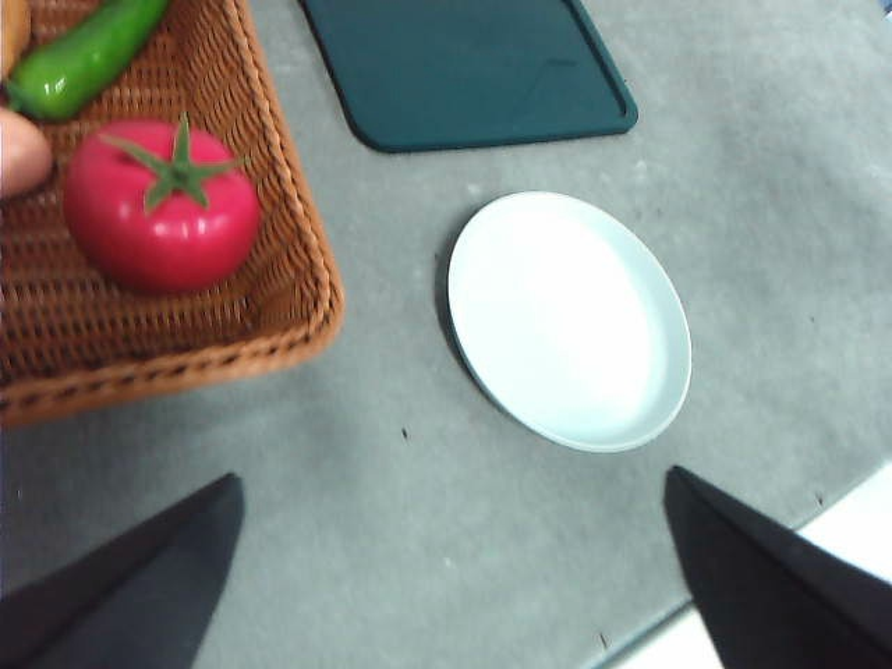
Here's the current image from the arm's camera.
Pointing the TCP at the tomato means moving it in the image up.
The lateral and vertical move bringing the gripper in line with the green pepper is 8in to the left and 4in up.
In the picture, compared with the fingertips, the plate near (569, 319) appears higher.
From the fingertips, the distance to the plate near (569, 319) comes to 13in.
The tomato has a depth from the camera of 11in.
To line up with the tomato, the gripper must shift left.
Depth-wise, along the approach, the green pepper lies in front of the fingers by 10in.
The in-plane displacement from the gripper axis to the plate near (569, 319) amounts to 3in to the right and 3in down.
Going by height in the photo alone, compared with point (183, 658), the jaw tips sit higher.
